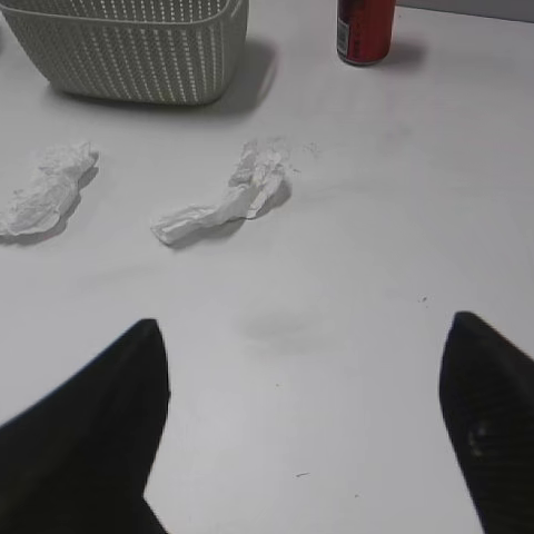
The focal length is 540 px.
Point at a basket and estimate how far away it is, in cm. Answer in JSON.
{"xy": [136, 50], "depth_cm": 46.6}
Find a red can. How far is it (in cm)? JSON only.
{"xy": [366, 21], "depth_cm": 52.8}
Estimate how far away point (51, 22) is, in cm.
45.6
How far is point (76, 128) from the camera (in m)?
0.503
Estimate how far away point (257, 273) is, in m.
0.398
